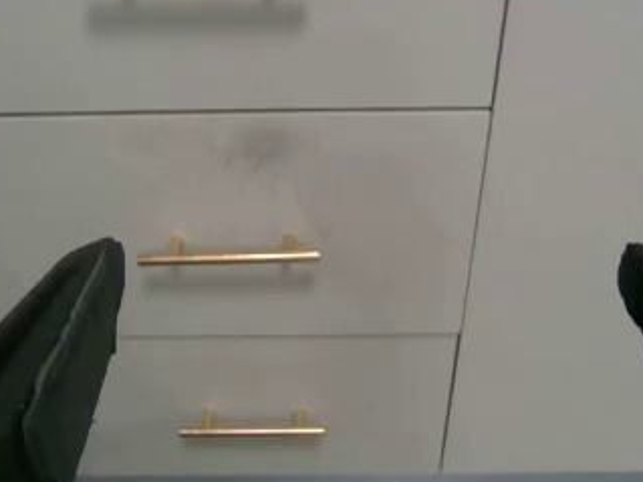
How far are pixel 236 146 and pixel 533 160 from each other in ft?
0.72

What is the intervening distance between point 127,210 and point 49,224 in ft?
0.23

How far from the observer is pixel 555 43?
0.44 metres

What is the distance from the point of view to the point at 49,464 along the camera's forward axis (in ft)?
0.31

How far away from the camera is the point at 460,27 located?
43.3 cm

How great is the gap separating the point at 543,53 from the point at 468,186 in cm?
11.0

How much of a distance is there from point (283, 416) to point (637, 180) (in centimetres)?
41.2

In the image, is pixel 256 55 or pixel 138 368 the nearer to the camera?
pixel 256 55

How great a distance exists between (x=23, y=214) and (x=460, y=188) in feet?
1.14

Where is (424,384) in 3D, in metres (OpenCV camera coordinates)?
(0.101, 0.142, 0.646)

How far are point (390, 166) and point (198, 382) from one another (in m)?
0.31

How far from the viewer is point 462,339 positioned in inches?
23.88

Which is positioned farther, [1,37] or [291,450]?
[291,450]

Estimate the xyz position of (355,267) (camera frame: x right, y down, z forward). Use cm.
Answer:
(2.9, 2.3, 55.8)

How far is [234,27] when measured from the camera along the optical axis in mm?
437

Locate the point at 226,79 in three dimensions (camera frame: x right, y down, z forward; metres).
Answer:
(-0.065, -0.110, 0.460)

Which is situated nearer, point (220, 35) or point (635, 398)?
point (220, 35)

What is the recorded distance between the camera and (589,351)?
613 mm

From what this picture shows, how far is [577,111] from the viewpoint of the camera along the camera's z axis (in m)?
0.47

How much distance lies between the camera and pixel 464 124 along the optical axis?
475 mm

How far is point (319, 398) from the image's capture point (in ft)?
2.19
